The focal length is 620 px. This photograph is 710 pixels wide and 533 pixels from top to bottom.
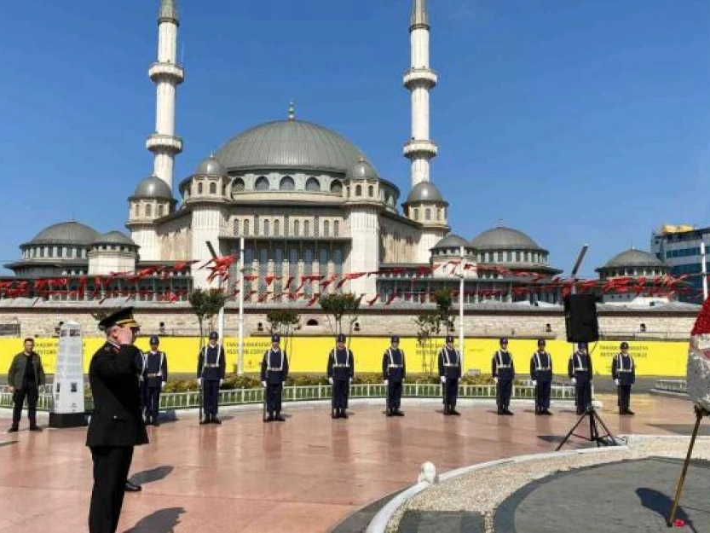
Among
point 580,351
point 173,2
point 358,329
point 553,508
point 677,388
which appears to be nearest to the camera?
point 553,508

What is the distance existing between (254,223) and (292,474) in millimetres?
54905

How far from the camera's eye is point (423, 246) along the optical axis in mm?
73337

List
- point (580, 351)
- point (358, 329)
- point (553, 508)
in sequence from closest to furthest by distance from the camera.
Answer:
1. point (553, 508)
2. point (580, 351)
3. point (358, 329)

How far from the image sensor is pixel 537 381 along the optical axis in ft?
53.7

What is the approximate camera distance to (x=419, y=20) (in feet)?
221

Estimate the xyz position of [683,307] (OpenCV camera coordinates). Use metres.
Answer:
(26.90, 3.35, 51.47)

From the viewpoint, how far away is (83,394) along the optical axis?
1335 cm

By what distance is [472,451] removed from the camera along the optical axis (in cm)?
1077

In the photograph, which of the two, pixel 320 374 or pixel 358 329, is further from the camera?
pixel 358 329

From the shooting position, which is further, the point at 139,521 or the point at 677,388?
the point at 677,388

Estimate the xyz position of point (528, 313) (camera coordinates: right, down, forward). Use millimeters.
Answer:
(13826, 3746, 50053)

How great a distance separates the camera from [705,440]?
11.4 m

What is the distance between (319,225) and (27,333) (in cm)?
2820

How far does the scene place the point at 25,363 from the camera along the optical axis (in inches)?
500

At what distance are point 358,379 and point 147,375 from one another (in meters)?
8.43

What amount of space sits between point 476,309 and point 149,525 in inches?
1794

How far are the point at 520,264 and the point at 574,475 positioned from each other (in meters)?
71.4

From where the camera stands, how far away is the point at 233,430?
1302 centimetres

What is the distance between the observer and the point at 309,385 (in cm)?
1883

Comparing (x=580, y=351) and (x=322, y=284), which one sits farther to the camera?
(x=322, y=284)

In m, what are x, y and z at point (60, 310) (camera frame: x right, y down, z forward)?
(-22.96, 3.46, 48.48)

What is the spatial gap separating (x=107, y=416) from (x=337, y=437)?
7.34 m
